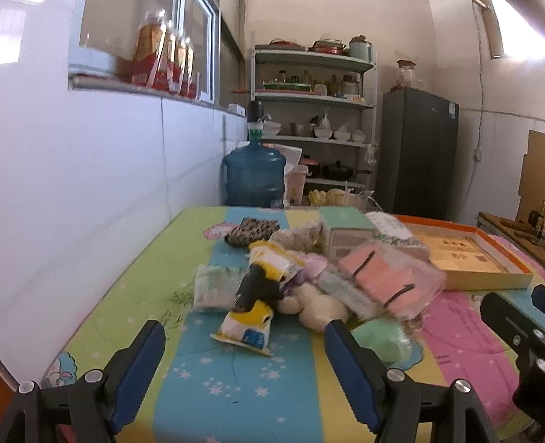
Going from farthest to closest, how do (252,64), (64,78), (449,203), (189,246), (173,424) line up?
(449,203) > (252,64) > (189,246) > (64,78) > (173,424)

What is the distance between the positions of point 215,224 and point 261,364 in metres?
0.378

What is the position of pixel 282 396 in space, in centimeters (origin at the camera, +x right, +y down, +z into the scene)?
(1.2, 14.1, 17.3)

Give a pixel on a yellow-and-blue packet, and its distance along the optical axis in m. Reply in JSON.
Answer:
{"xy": [248, 331], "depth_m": 0.223}

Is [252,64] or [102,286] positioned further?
[252,64]

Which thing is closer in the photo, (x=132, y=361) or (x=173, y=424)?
(x=132, y=361)

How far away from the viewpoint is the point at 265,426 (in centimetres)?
14.5

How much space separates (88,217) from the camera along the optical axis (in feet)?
0.804

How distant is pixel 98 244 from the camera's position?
0.265 meters

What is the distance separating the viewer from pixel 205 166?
0.785 metres

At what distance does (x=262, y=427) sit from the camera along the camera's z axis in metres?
0.144

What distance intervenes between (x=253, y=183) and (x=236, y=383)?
907mm

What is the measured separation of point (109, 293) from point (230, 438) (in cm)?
25.2

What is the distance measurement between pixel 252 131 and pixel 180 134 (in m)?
0.540

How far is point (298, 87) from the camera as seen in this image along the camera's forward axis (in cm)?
204.2

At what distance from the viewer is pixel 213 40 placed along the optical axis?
1.046 metres

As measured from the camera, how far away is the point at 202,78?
101.7 centimetres

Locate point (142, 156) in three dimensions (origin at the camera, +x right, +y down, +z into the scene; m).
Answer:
(-0.211, -0.114, 0.378)
